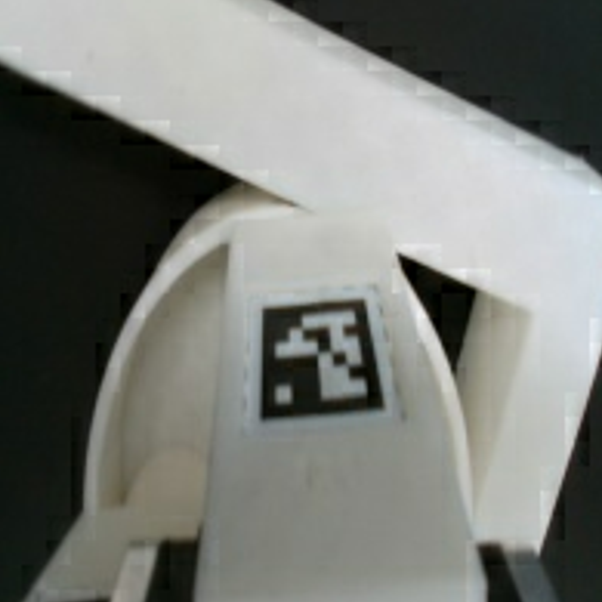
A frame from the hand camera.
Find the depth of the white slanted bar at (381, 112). Approximately 11.1 centimetres.
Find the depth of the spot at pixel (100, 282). Approximately 15.0 centimetres.
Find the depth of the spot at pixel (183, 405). Approximately 14.7 centimetres.
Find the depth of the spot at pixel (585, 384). Approximately 12.5 centimetres.
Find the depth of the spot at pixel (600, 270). Approximately 11.9 centimetres.
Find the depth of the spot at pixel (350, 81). Approximately 10.9 centimetres.
